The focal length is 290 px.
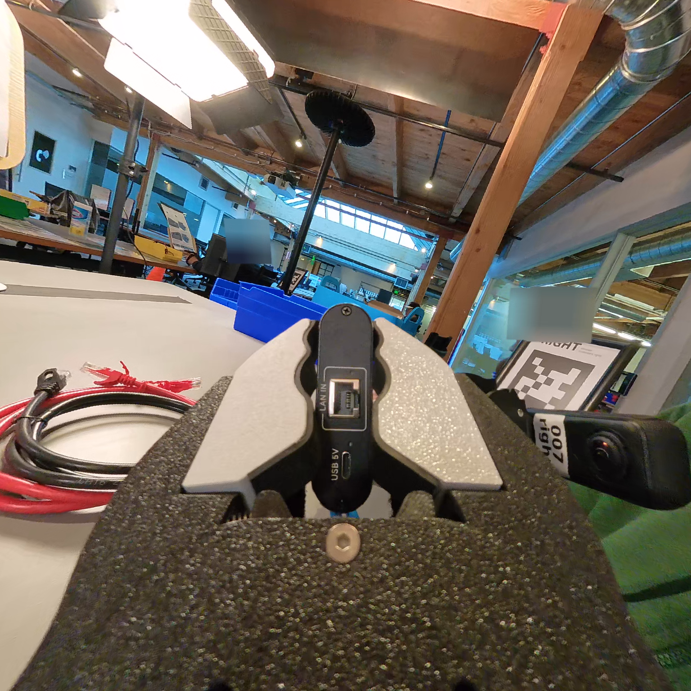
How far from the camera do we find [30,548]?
13.1cm

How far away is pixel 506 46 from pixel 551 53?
13.90 inches

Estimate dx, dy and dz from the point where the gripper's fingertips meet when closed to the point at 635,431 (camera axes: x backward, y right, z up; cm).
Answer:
(-0.2, 14.6, -5.3)

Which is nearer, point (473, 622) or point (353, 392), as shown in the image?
point (473, 622)

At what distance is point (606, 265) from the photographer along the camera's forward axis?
2640mm

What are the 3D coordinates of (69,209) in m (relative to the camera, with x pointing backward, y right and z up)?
(-1.994, -1.900, 0.937)

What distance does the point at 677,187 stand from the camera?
2.130m

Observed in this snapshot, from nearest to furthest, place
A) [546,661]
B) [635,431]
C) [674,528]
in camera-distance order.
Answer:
[546,661]
[635,431]
[674,528]

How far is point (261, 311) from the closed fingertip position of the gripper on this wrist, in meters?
0.492

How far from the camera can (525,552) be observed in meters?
0.052

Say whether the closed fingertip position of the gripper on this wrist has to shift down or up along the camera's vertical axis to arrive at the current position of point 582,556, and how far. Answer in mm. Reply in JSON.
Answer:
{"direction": "down", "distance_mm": 48}

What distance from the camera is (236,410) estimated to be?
0.263ft

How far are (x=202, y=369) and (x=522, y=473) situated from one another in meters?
0.386

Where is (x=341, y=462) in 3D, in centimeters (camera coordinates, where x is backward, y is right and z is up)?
(-10.7, -0.2, -4.3)

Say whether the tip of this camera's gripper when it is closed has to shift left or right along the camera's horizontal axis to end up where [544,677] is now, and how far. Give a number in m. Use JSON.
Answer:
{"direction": "right", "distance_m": 0.026}

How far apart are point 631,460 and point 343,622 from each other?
180 mm

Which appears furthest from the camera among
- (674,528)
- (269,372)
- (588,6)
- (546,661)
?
(588,6)

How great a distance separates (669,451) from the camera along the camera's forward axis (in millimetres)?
141

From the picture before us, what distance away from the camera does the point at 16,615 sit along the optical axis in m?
0.110

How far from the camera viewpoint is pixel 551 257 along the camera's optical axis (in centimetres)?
375.7

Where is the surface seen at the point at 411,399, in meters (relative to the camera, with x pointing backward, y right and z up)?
(-0.084, 0.019, -0.016)

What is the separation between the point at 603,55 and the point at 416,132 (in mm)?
2180

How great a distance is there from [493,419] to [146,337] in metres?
0.464

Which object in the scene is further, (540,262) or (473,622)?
(540,262)

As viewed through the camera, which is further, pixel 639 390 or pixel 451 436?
pixel 639 390

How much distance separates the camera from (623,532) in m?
0.274

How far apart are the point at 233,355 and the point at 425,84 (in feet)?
7.709
